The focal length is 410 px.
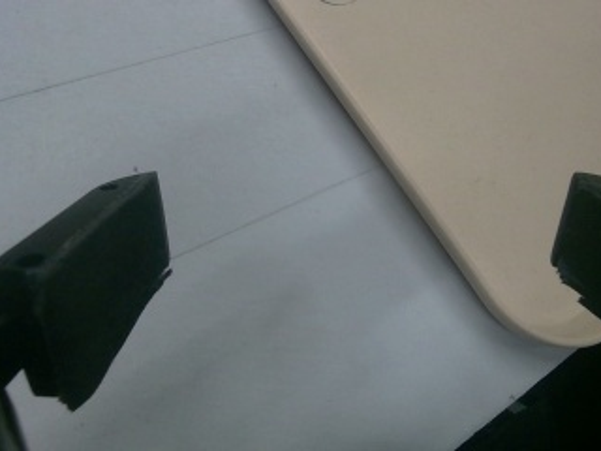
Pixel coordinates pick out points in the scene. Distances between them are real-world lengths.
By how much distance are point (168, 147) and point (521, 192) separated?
155mm

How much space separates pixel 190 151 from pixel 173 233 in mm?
36

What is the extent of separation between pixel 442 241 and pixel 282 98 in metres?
0.094

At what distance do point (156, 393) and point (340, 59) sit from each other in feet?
0.531

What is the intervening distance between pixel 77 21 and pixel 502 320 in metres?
0.219

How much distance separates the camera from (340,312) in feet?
0.484

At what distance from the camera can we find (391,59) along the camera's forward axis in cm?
20.1

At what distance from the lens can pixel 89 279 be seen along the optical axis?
0.222ft

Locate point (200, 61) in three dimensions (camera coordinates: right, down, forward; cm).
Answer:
(-4.5, -7.4, 18.7)

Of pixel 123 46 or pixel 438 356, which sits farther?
pixel 123 46

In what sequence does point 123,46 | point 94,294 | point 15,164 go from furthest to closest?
point 123,46
point 15,164
point 94,294

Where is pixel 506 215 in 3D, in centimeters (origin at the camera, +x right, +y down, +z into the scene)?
(9.1, -0.5, 17.3)

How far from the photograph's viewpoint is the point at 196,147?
168 mm

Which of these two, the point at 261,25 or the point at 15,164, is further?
the point at 261,25

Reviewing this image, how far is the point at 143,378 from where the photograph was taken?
0.432 ft

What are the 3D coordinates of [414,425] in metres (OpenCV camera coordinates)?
(0.039, 0.068, 0.134)

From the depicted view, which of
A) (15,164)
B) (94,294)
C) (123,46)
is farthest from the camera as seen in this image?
(123,46)

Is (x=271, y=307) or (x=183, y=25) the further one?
(x=183, y=25)

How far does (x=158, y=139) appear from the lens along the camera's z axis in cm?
16.8

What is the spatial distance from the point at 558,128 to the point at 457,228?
8.9cm

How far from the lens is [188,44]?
0.625 ft

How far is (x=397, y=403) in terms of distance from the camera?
13.7 cm

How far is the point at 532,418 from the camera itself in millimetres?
139
